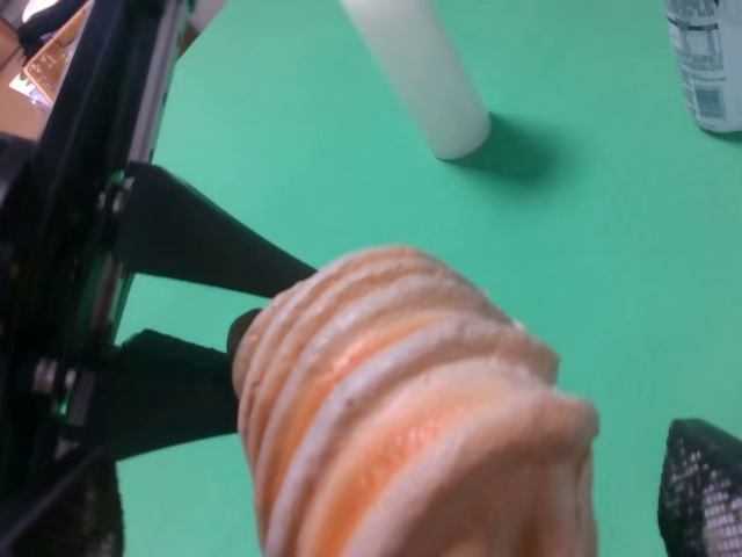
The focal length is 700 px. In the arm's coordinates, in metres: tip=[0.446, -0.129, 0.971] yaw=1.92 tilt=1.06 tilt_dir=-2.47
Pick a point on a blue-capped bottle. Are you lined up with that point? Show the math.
Blue-capped bottle: at (707, 70)
Spot straight below the gripper: below the image
Offset right in the image ≈ 0.089 m
Offset up in the image ≈ 0.276 m
Image right, in the arm's axes = (cos(yaw), sin(yaw)) = (cos(1.92), sin(1.92)) = (-0.342, 0.940)
Image up, in the arm's axes = (-sin(yaw), cos(yaw)) = (-0.940, -0.342)
Move = offset right · image right + offset up · image up = 0.089 · (-0.342, 0.940) + 0.276 · (-0.940, -0.342) = (-0.290, -0.011) m
Goal = tip + move = (0.446, -0.129) + (-0.290, -0.011) = (0.156, -0.140) m
Length of the move = √((-0.290)² + (-0.011)²) = 0.290 m
Lined up (within 0.02 m)? 0.290 ≥ 0.02, so no
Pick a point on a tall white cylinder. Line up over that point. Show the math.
Tall white cylinder: at (423, 76)
Spot straight below the gripper: below the image
Offset right in the image ≈ -0.070 m
Offset up in the image ≈ 0.336 m
Image right, in the arm's axes = (cos(yaw), sin(yaw)) = (cos(1.92), sin(1.92)) = (-0.342, 0.940)
Image up, in the arm's axes = (-sin(yaw), cos(yaw)) = (-0.940, -0.342)
Move = offset right · image right + offset up · image up = -0.070 · (-0.342, 0.940) + 0.336 · (-0.940, -0.342) = (-0.292, -0.181) m
Goal = tip + move = (0.446, -0.129) + (-0.292, -0.181) = (0.154, -0.310) m
Length of the move = √((-0.292)² + (-0.181)²) = 0.344 m
Lined up already (within 0.02 m)? 0.344 ≥ 0.02, so no
